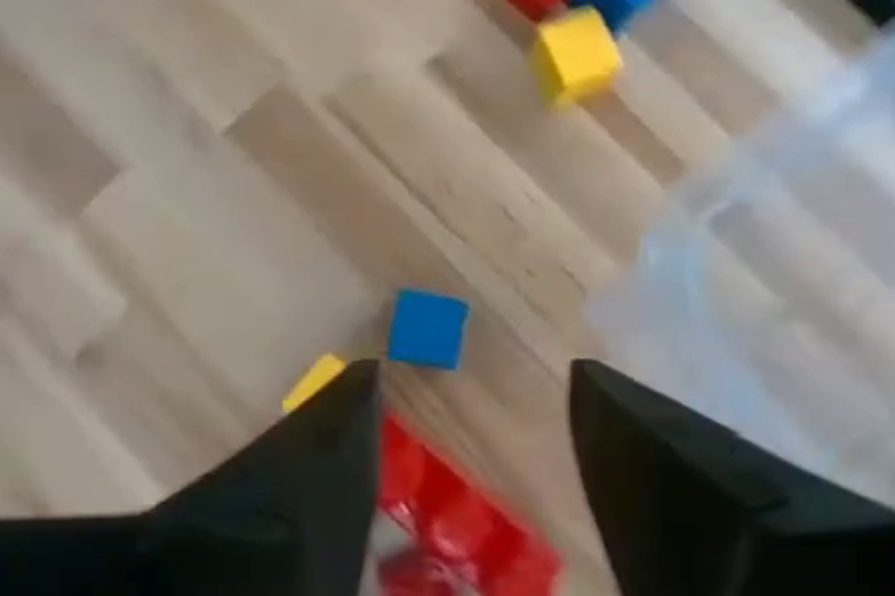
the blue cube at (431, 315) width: 29 millimeters
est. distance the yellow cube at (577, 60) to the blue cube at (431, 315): 132 millimeters
